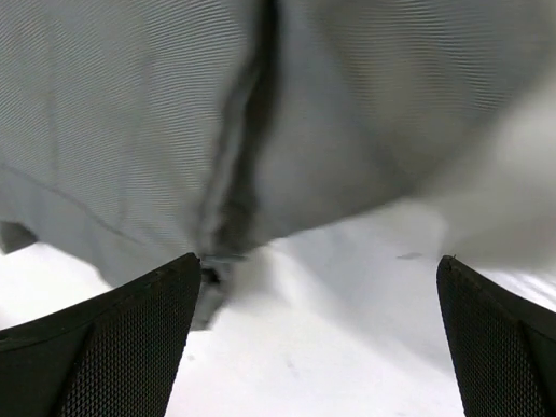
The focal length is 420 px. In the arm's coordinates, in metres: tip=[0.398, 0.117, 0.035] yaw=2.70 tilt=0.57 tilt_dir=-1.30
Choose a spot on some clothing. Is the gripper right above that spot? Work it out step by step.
Clothing: pixel (249, 84)
Where the gripper would land: (342, 235)
Offset right in the image ≈ -0.025 m
Offset up in the image ≈ 0.060 m
Image right, in the arm's axes = (cos(yaw), sin(yaw)) = (cos(2.70), sin(2.70)) = (-0.904, 0.427)
Image up, in the arm's axes = (-sin(yaw), cos(yaw)) = (-0.427, -0.904)
Move = offset right · image right + offset up · image up = -0.025 · (-0.904, 0.427) + 0.060 · (-0.427, -0.904) = (-0.003, -0.065) m
Goal = tip + move = (0.398, 0.117) + (-0.003, -0.065) = (0.395, 0.052) m
Length of the move = √((-0.003)² + (-0.065)²) = 0.065 m
Lined up (within 0.02 m)? 0.065 ≥ 0.02, so no
